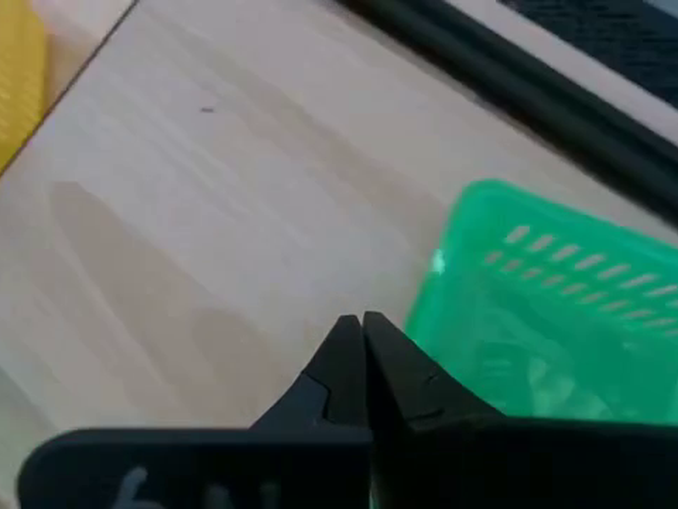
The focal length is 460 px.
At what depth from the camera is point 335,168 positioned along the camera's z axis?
0.186 m

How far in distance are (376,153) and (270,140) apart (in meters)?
0.045

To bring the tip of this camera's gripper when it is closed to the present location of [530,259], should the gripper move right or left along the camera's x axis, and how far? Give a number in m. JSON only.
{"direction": "right", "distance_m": 0.062}

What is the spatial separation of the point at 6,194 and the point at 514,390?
0.766ft

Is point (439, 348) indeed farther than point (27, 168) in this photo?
No

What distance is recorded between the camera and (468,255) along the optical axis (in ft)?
0.550

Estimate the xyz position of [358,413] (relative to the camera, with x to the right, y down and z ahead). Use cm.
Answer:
(0.2, 2.1, 6.1)

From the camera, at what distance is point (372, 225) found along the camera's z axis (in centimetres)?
18.2

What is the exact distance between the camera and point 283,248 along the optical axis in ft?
0.604

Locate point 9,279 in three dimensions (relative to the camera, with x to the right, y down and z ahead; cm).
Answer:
(-15.0, 1.1, 19.6)

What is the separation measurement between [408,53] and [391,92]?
22 mm

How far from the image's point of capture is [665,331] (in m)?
0.160

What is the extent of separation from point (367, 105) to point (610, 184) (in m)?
0.099

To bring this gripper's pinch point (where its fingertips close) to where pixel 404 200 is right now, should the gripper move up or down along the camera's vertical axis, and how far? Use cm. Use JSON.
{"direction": "up", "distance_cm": 4.0}

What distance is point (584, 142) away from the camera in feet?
0.628

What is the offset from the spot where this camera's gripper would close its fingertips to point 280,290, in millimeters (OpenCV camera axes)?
(-28, -4, 73)

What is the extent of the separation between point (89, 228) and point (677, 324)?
0.749 ft

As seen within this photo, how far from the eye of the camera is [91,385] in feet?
0.613

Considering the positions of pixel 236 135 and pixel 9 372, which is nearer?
pixel 236 135

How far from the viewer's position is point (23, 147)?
204mm

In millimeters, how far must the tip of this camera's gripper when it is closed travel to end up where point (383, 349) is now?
27

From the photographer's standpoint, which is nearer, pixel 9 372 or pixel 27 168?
pixel 27 168

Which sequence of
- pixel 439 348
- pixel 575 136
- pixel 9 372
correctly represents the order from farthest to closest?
pixel 9 372 → pixel 575 136 → pixel 439 348

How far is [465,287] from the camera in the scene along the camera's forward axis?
0.170 meters

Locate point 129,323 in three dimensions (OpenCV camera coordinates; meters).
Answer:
(-0.089, 0.029, 0.188)

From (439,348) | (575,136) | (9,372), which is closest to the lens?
(439,348)

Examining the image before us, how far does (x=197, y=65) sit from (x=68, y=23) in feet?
0.408
